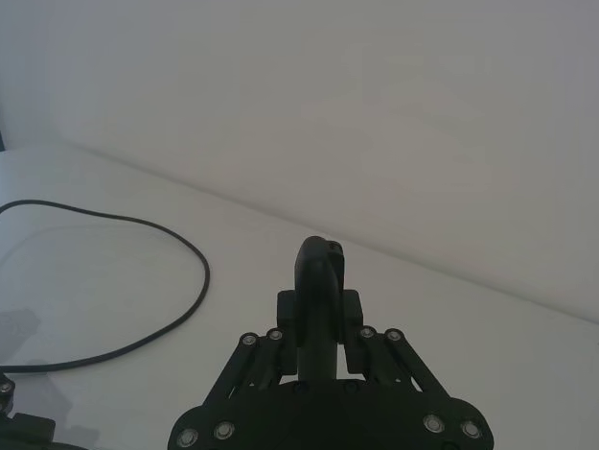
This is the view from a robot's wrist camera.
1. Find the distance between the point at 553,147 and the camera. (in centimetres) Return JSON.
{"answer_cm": 35.9}
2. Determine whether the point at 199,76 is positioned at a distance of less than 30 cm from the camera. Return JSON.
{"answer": false}
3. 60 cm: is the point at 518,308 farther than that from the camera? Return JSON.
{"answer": false}
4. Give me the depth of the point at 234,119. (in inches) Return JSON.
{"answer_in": 20.3}
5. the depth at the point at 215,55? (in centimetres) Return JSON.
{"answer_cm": 48.3}
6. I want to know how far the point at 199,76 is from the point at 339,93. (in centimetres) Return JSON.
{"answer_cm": 20.4}
